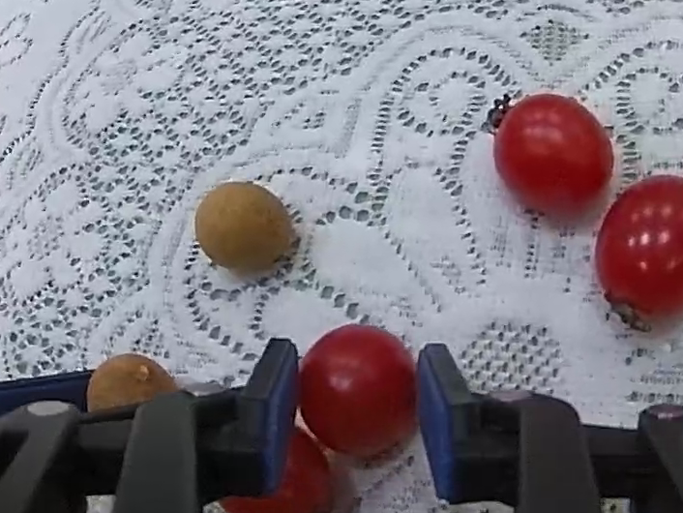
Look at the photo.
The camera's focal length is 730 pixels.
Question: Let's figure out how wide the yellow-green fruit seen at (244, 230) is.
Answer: around 0.028 meters

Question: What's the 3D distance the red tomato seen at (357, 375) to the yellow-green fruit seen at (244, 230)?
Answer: around 0.073 meters

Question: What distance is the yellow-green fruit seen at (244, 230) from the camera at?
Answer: around 0.204 meters

